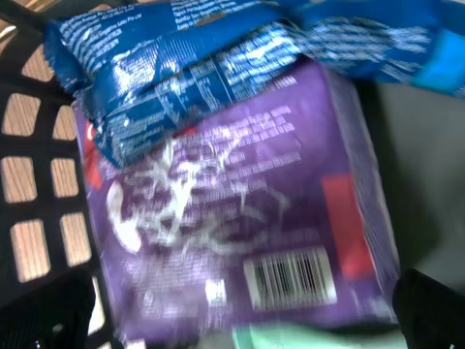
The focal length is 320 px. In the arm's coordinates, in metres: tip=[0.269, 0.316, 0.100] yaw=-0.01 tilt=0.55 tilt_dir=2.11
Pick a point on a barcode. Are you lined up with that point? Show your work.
Barcode: pixel (290, 280)
Spot straight below the gripper: (259, 264)
Gap right in the picture: about 0.011 m
Gap up in the picture: about -0.005 m
Picture right, in the arm's axes = (cos(yaw), sin(yaw)) = (cos(-0.01), sin(-0.01)) = (1.000, -0.010)
Picture up, in the arm's axes = (-sin(yaw), cos(yaw)) = (0.010, 1.000)
Move = gap right * picture right + gap up * picture up = 0.011 * (1.000, -0.010) + (-0.005) * (0.010, 1.000) = (0.011, -0.005) m
Target = tip + move = (0.269, 0.316) + (0.011, -0.005) = (0.280, 0.311) m
Distance to move = sqrt(0.011^2 + (-0.005)^2) = 0.012 m
Lined up (within 0.02 m)? 0.012 < 0.02, so yes
